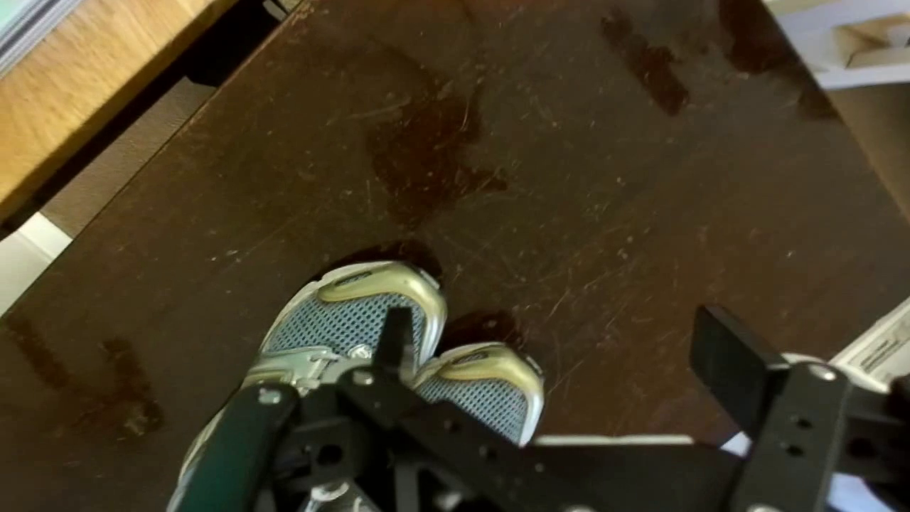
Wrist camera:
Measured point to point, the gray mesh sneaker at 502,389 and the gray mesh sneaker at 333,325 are one hundred twenty-two millimetres apart.
